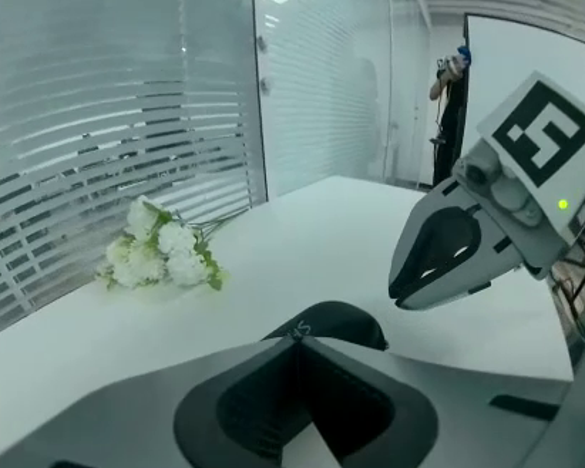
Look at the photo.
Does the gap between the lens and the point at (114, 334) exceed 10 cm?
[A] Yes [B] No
A

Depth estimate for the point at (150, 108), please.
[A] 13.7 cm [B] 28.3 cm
B

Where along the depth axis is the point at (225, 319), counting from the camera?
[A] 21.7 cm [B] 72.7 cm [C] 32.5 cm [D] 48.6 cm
A

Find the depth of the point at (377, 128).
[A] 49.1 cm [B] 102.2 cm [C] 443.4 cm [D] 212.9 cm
B

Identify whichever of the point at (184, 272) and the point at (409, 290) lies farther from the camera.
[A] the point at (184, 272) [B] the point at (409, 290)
A

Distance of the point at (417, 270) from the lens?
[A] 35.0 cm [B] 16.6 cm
B

